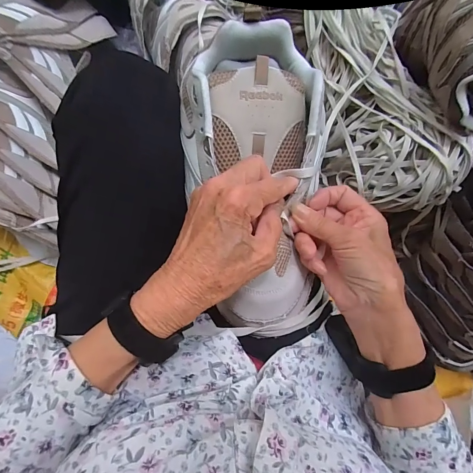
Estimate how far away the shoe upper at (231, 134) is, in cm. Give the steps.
Edges: (254, 23), (252, 329)
True size ≈ 28.3 cm
Size in the image = sqrt((254 - 252)^2 + (329 - 23)^2) = 306 px
Focal length ≈ 310 px
Distance from the camera = focal length * true size / size in the image = 310 * 28.3 / 306 = 28.7 cm
